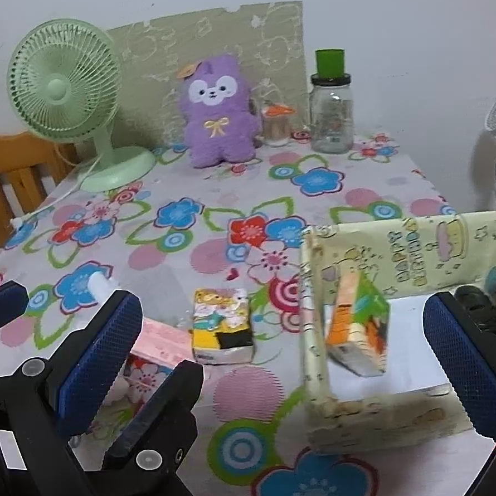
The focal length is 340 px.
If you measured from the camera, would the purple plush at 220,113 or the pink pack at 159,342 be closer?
The pink pack

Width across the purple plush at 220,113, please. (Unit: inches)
About 5.1 inches

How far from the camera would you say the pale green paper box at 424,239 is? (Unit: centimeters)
About 27.2 centimeters

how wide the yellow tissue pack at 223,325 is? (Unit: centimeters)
About 5.1 centimeters

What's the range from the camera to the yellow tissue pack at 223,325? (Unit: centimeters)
About 28.1 centimeters

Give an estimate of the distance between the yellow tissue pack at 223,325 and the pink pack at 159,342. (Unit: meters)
About 0.061 meters

